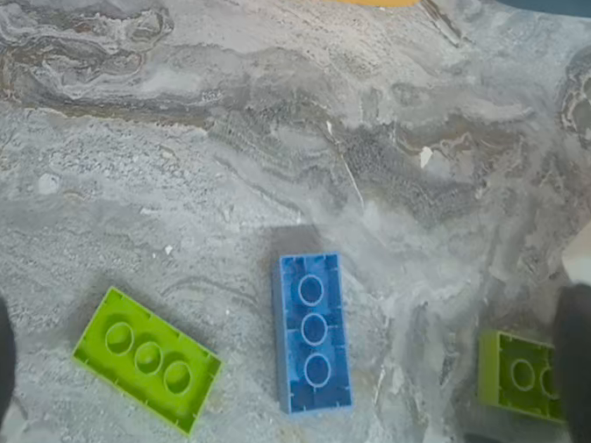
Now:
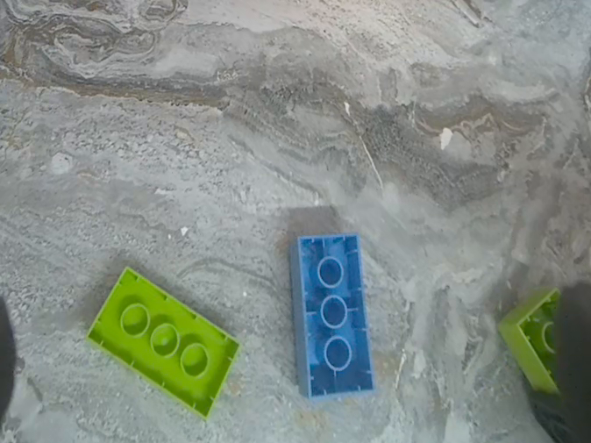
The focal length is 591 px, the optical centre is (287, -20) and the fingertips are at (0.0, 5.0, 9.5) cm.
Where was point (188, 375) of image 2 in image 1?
[171, 393]
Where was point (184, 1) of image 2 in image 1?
[171, 22]
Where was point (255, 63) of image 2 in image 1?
[239, 84]
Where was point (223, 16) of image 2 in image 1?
[208, 37]
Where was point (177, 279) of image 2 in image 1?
[161, 297]
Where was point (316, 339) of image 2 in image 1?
[296, 356]
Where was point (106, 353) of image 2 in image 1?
[91, 371]
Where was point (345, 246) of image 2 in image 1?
[326, 264]
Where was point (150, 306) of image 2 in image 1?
[134, 324]
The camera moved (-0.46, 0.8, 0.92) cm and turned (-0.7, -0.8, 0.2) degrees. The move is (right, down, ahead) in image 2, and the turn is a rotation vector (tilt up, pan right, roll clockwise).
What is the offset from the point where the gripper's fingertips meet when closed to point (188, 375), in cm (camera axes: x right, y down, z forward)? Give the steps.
In image 1: (171, 393)
Lens distortion: small
Corrected for the turn = (171, 393) rotated by (0.7, 0.8, -0.2) degrees = (182, 382)
Disparity in y = 382 - 375 = 7 px, too small to triangulate
Depth by eye: about 26.3 cm
Right of the camera: about -4.4 cm
Down from the camera: about 16.5 cm
From the fingertips = (right, down, depth) - fingertips = (-4.4, 16.5, 26.3) - (0.0, 5.0, 9.5) = (-4.4, 11.5, 16.8) cm
Would the fingertips close on that exact spot? no
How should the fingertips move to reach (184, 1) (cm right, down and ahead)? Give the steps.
In image 1: (171, 22)
Lens distortion: small, but non-square pixels can throw off triangulation
Depth by eye: about 35.3 cm
Right of the camera = (x - centre x) * depth / focal length = (184 - 287) * 35.3 / 591 = -6.2 cm
Down from the camera = (y - centre y) * depth / focal length = (1 - (-20)) * 35.3 / 591 = 1.3 cm
From the fingertips = (right, down, depth) - fingertips = (-6.2, 1.3, 35.3) - (0.0, 5.0, 9.5) = (-6.2, -3.7, 25.8) cm
Would the fingertips close on that exact spot? no
